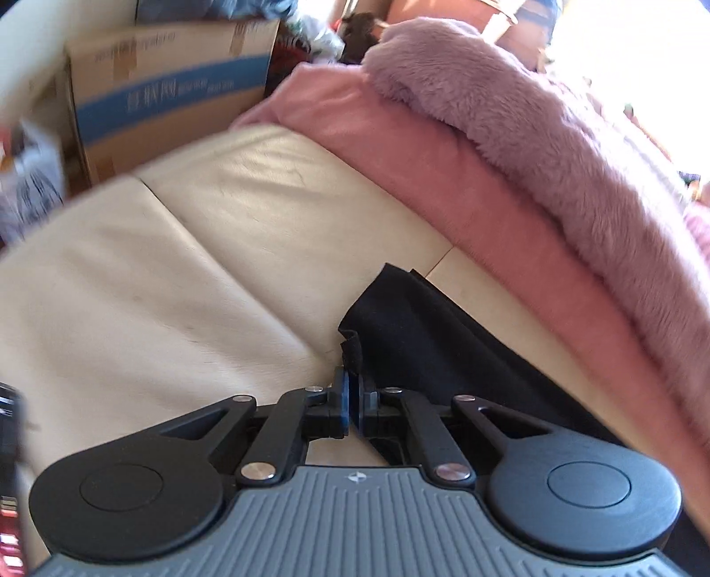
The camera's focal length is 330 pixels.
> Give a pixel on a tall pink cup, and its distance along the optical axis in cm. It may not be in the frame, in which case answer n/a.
n/a
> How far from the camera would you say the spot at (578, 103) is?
106.4 cm
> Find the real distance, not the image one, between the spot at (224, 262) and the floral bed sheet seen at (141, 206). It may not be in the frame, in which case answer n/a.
n/a
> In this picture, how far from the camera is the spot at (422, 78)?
27.4 cm
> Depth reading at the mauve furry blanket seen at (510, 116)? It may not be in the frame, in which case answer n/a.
24.8 cm
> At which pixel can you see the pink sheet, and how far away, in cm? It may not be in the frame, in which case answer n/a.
(400, 147), 29.5 cm
